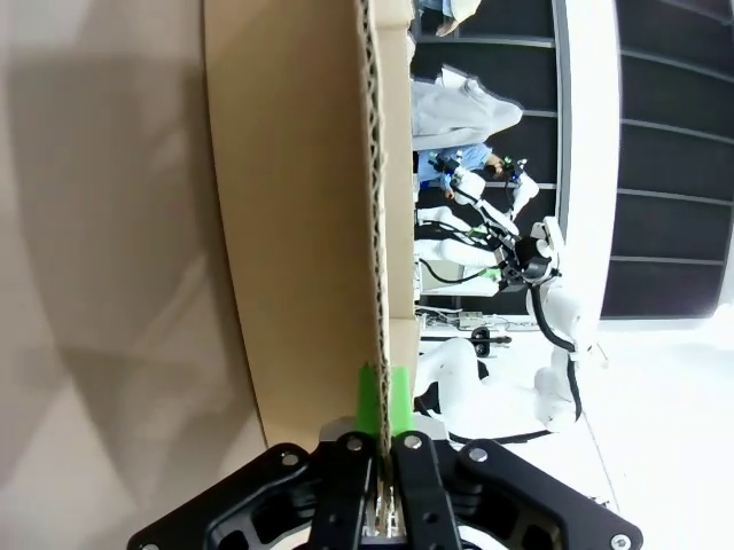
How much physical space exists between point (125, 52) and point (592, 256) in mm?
5274

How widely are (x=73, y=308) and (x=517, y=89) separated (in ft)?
16.421

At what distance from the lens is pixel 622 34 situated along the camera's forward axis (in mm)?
3558

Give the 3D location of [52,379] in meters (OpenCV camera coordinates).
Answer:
(-0.108, 0.034, 0.111)

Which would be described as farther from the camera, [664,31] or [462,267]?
[664,31]

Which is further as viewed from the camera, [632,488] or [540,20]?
[540,20]

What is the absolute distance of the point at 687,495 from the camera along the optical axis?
241.8cm

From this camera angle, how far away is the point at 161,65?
0.163m

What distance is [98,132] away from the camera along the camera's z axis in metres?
0.130

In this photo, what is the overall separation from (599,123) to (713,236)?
2311 mm

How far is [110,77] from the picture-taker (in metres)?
0.131

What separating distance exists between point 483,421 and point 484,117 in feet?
8.347

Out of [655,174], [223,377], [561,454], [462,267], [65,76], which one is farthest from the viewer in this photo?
[655,174]

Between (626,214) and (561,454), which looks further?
(626,214)

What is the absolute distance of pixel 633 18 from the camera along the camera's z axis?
3.443 m

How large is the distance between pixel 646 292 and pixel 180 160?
5.824m

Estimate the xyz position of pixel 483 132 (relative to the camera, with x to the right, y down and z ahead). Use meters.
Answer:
(0.900, -1.150, 2.984)

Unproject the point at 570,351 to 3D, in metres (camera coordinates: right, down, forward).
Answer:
(0.482, 0.165, 0.894)

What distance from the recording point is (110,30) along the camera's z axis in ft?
0.409

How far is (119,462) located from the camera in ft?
0.463

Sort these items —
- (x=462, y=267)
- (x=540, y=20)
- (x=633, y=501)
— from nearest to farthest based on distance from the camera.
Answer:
(x=462, y=267)
(x=633, y=501)
(x=540, y=20)

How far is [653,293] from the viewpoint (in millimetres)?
4608

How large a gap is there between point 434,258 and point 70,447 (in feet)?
7.235
